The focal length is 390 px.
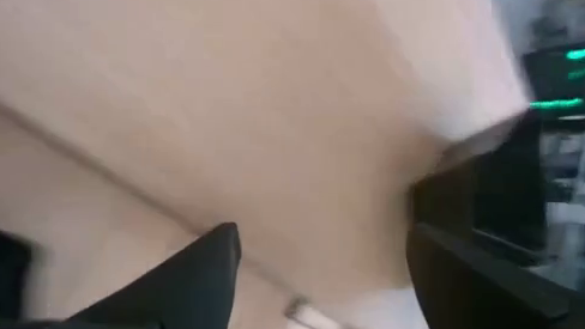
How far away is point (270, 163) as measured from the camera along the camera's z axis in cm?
12.3

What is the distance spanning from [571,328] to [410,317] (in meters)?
0.146

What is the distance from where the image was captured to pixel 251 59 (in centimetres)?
11.7

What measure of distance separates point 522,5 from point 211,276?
351.4 cm

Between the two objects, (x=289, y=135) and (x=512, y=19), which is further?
(x=512, y=19)

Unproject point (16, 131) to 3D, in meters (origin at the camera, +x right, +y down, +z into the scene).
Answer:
(-0.141, -0.017, 0.192)

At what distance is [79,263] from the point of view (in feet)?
0.707

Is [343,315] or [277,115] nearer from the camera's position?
[277,115]

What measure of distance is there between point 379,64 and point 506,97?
0.139m

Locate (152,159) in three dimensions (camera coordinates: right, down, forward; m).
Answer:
(-0.036, -0.001, 0.098)

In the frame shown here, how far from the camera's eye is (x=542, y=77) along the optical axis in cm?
280.4

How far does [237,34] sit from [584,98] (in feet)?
10.128

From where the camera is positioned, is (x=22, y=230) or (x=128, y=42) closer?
(x=128, y=42)

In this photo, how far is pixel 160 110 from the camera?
9.8 cm

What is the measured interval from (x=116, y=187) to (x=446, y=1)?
20.7 centimetres

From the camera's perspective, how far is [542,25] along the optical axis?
3215 mm

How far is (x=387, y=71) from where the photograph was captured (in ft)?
0.541

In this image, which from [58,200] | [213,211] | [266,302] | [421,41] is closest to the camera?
[213,211]

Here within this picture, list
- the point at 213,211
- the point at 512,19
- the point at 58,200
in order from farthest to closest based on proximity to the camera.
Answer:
the point at 512,19 > the point at 58,200 > the point at 213,211

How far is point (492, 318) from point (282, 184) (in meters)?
0.075

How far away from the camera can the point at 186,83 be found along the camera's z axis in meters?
0.103

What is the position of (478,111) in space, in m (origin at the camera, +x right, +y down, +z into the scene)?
(0.107, -0.030, 0.229)

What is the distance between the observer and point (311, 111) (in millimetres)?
135
